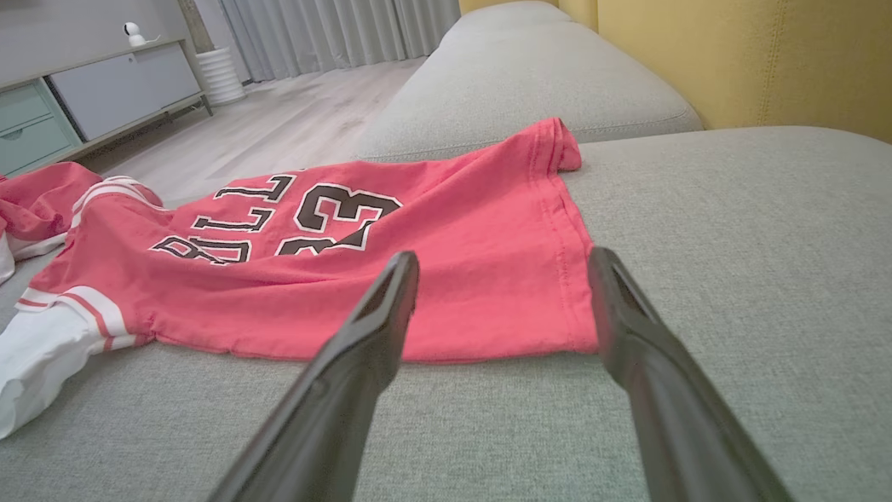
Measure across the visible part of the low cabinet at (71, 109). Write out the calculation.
Real span ≈ 37.7 cm
Opposite edges: (62, 68), (82, 152)
Span in the image = sqrt((82 - 62)^2 + (152 - 68)^2) = 86 px
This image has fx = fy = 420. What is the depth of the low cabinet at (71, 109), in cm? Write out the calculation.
Depth = focal length * real span / span in the image = 420 * 37.7 / 86 = 184.1 cm
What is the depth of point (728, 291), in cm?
22.5
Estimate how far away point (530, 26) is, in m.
1.363
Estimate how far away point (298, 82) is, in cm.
338.1
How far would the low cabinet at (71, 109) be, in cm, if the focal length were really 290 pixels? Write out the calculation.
Depth = focal length * real span / span in the image = 290 * 37.7 / 86 = 127.1 cm
